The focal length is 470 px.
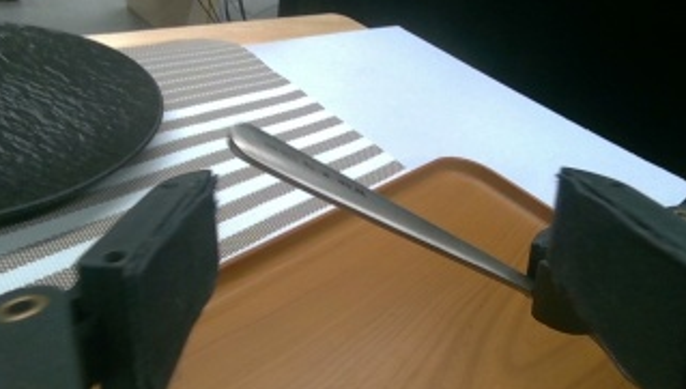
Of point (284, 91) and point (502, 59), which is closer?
point (284, 91)

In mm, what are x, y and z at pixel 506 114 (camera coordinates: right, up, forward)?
(168, 82, 479)

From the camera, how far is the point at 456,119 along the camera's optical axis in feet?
1.445

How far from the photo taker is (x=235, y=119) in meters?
0.345

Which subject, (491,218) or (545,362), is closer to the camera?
(545,362)

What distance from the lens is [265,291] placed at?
0.230m

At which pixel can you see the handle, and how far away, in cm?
(351, 203), 13.6 cm

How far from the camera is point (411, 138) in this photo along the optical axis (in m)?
0.390

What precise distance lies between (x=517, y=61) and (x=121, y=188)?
108.7 cm

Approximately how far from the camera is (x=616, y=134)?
3.324 feet

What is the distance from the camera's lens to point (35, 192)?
22.1 centimetres

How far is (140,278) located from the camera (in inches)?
2.57

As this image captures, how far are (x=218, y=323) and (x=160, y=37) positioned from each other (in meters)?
0.355

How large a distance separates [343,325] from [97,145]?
17.1 centimetres

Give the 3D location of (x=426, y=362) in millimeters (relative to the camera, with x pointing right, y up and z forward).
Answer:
(39, -78, 221)

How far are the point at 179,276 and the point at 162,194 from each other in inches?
0.66

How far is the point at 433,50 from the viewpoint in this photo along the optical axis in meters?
0.577

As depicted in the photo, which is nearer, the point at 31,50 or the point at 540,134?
the point at 31,50
